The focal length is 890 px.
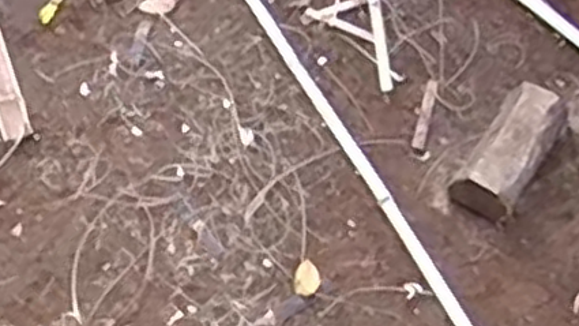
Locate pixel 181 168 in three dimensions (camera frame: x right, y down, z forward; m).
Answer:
(-0.229, 0.012, 1.891)

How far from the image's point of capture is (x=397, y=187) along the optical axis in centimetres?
185.5

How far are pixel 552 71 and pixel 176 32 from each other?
87.6cm

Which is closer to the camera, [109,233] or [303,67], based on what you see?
[109,233]

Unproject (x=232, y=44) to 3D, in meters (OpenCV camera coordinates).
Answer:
(-0.136, -0.280, 2.115)

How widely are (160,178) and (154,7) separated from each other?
1.705 feet

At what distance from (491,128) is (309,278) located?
0.512 m

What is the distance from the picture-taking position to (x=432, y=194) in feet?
6.002

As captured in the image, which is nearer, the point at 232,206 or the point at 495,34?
the point at 232,206

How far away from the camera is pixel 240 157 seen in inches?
74.84

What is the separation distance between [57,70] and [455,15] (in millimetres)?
941

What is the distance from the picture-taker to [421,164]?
187.9 cm

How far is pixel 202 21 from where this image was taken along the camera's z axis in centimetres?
216.7

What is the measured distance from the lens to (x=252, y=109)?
78.39 inches

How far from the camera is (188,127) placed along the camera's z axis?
1957mm

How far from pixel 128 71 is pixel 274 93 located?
350mm

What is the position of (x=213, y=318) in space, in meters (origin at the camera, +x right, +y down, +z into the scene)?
(-0.146, 0.297, 1.686)

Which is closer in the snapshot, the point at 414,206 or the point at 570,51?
the point at 414,206

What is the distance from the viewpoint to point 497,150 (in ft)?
5.776

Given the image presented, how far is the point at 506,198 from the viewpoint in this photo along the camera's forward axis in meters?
1.738

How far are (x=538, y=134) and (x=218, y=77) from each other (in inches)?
28.47
